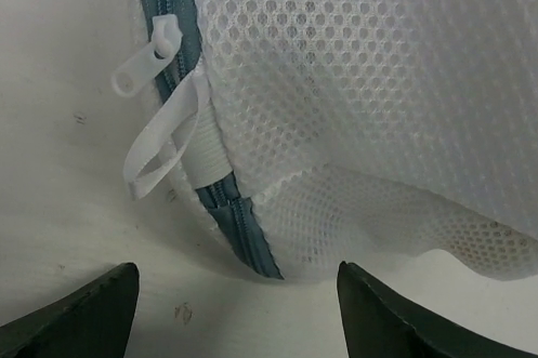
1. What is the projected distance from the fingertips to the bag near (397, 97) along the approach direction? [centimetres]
2.1 centimeters.
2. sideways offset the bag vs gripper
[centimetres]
4.8 centimeters right.
